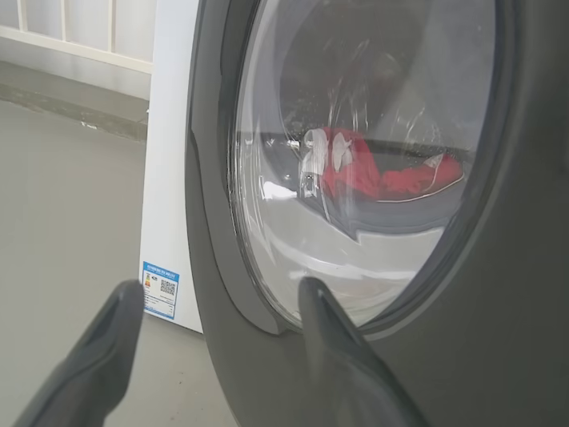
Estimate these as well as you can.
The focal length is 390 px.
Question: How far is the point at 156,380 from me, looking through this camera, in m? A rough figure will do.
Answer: 0.59

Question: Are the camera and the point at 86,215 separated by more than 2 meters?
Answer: No.

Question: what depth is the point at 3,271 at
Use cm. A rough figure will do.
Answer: 69

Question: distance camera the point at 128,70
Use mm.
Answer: 1402

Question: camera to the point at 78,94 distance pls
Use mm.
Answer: 1339

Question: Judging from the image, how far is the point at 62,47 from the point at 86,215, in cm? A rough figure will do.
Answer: 75

